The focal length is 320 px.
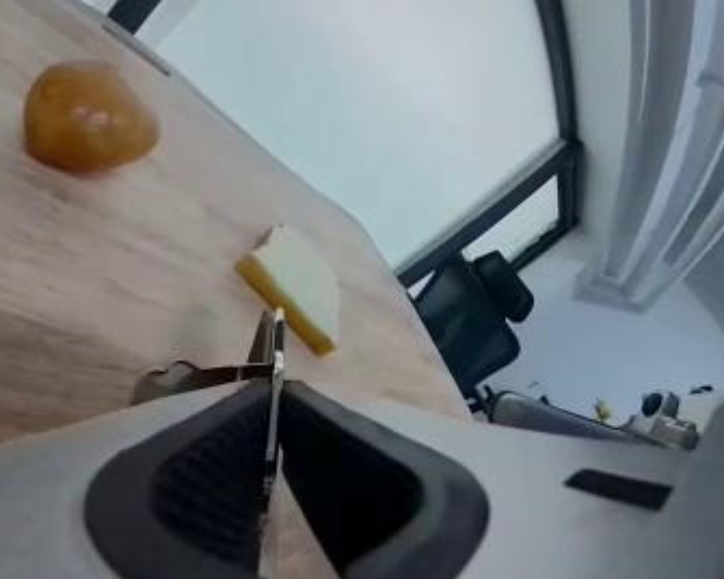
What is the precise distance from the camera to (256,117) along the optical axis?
0.822 meters

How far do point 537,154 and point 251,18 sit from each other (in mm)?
1530

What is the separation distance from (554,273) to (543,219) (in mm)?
449

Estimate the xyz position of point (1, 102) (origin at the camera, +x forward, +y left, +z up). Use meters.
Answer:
(0.097, 0.214, 0.106)

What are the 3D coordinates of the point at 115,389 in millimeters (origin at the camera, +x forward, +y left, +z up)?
(116, 102, -49)

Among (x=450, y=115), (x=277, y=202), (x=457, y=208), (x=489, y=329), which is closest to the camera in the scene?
(x=277, y=202)

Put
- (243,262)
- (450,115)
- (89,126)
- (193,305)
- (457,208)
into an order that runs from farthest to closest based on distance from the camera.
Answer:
(457,208), (450,115), (243,262), (193,305), (89,126)

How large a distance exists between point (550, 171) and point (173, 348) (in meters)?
1.921

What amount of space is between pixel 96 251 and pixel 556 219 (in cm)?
260.7

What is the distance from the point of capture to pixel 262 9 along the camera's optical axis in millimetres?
590

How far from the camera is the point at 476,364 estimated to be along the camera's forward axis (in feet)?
4.609

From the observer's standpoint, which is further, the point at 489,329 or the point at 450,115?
the point at 489,329

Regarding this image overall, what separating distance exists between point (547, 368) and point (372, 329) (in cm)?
234.2

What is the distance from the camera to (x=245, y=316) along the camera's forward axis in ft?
0.744

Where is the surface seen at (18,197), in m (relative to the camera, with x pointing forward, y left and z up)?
(0.100, 0.167, 0.038)

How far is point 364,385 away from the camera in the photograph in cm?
33.2

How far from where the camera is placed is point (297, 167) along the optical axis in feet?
3.394

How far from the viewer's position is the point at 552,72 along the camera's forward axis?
3.826 ft

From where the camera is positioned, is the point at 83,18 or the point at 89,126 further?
the point at 83,18

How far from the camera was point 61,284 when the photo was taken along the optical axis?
0.362 ft

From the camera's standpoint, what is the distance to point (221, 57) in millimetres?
639

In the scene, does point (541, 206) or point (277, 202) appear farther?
point (541, 206)

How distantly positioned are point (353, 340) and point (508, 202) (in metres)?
1.582
